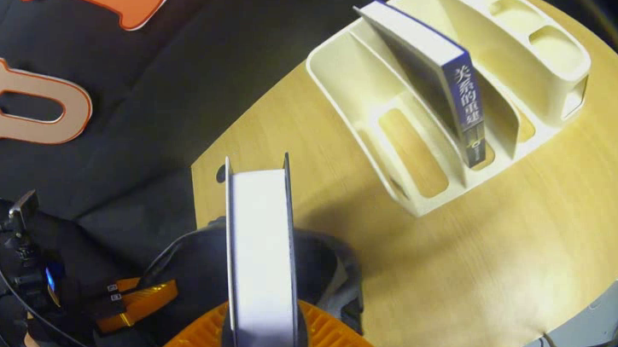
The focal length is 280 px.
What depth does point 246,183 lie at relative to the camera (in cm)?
13.8

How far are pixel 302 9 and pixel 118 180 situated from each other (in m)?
0.69

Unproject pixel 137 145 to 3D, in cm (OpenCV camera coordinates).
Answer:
(-43.5, -9.2, 59.9)

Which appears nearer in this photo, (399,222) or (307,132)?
(399,222)

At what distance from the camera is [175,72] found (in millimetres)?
489

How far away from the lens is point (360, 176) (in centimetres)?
47.7

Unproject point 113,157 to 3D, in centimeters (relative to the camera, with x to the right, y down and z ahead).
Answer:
(-50.5, -6.0, 58.4)

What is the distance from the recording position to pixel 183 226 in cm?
80.2

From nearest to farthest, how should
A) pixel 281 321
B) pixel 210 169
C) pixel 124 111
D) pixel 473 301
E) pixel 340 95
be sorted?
pixel 281 321 → pixel 473 301 → pixel 340 95 → pixel 124 111 → pixel 210 169

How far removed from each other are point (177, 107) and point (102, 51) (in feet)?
0.82

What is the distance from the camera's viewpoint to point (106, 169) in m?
0.59

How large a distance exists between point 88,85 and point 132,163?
0.994 ft

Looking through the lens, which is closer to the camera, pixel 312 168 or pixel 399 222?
pixel 399 222

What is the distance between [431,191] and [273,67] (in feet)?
1.54

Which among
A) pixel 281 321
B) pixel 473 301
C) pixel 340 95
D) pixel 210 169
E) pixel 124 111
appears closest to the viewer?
pixel 281 321

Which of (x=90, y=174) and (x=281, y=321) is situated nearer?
(x=281, y=321)

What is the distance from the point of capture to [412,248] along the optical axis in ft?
1.25

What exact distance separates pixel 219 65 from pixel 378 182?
425 millimetres

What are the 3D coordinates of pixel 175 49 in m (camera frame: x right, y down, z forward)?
(-0.245, -0.287, 0.439)

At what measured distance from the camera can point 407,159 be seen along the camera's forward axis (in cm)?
43.3

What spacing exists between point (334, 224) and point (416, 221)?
0.487 ft

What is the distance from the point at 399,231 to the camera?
402 millimetres

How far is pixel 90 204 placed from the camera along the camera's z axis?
604 millimetres
